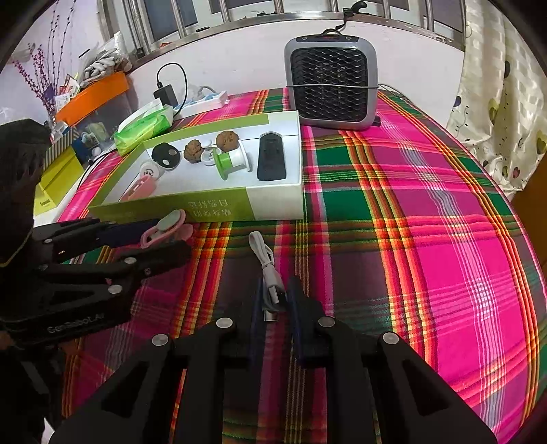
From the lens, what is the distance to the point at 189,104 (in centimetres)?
40.5

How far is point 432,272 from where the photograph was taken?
114mm

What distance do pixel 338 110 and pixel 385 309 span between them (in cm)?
22.6

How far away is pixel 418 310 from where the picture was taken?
10.1cm

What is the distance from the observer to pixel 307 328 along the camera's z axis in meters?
0.077

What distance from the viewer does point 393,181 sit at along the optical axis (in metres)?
0.175

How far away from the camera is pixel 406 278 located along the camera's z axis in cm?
11.6

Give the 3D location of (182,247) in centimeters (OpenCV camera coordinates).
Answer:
(-6.2, 1.3, 13.6)

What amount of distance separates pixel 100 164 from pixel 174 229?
43.4 cm

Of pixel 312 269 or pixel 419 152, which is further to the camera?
pixel 419 152

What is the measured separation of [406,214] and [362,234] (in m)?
0.047

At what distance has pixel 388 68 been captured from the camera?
36.6 cm

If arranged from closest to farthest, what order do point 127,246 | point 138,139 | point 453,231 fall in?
point 453,231 < point 127,246 < point 138,139

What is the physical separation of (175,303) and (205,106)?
430 millimetres

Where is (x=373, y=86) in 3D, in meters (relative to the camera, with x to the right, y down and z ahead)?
(0.119, -0.169, 0.186)

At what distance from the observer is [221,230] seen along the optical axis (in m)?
0.167

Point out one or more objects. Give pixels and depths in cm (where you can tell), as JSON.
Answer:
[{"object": "short white USB cable", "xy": [263, 254]}, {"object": "plaid tablecloth", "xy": [427, 218], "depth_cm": 14.2}]

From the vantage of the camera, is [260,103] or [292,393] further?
[260,103]
